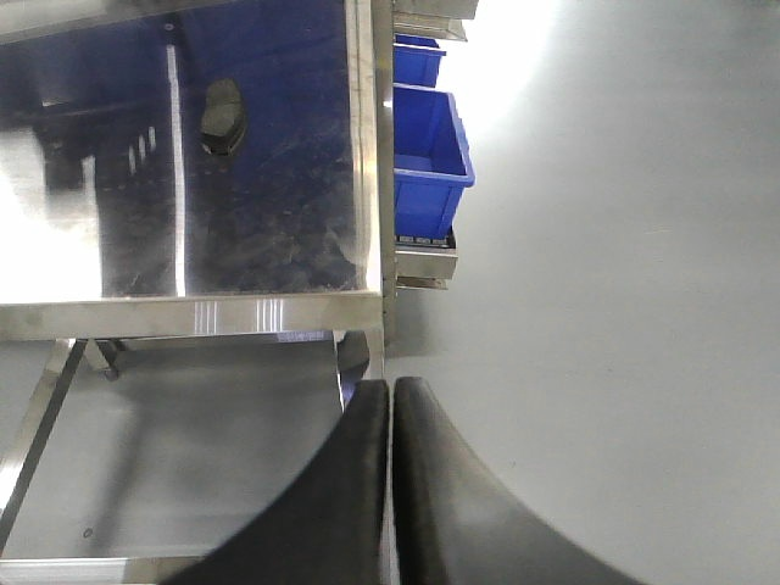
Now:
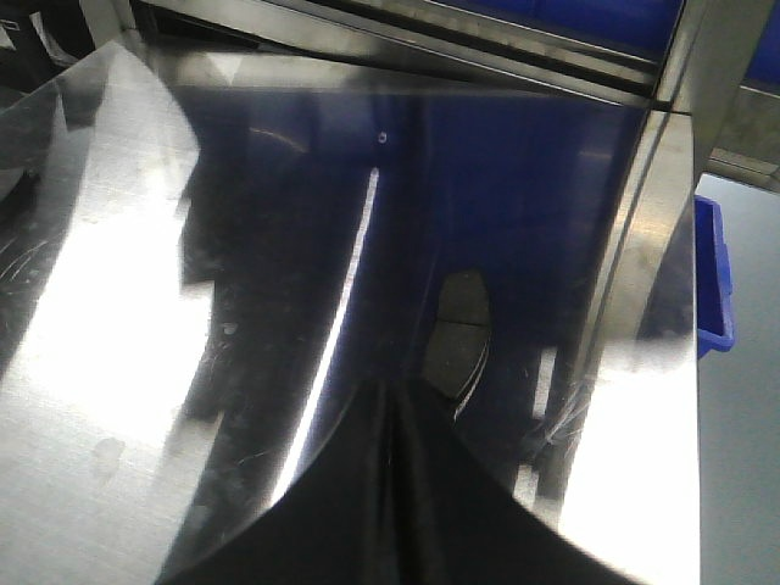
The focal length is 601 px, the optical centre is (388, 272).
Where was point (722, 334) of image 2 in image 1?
[464, 174]
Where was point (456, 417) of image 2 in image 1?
[229, 149]
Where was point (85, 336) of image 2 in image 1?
out of view
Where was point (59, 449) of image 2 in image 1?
out of view
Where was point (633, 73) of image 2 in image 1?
out of view
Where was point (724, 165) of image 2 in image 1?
[412, 28]
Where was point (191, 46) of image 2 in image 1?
out of view
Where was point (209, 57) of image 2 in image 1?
out of view
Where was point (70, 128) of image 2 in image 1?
out of view
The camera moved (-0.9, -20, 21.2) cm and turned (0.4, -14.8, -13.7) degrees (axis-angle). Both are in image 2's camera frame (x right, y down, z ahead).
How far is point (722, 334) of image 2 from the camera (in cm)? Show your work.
Match in image 1: (464, 174)
Lens distortion: small
Corrected for the turn = (464, 174) rotated by (-0.4, 14.8, 13.7) degrees = (652, 213)
Disparity in y = 213 − 334 = -121 px
Pixels from centre = 213 − 272 = -59 px
Depth = (focal length × move down − pixels from centre × move ahead) / disparity = (601 × (-20) − (-59) × 21.2) / (-121) = (-12020 − (-1250.8)) / (-121) = -10769.2 / (-121) = 89.0 cm
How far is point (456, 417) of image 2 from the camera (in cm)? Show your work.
Match in image 1: (229, 149)
Lens distortion: small
Corrected for the turn = (229, 149) rotated by (-0.4, 14.8, 13.7) degrees = (418, 142)
Disparity in y = 142 − 417 = -275 px
Pixels from centre = 142 − 272 = -130 px
Depth = (focal length × move down − pixels from centre × move ahead) / disparity = (601 × (-20) − (-130) × 21.2) / (-275) = (-12020 − (-2756)) / (-275) = -9264 / (-275) = 33.7 cm
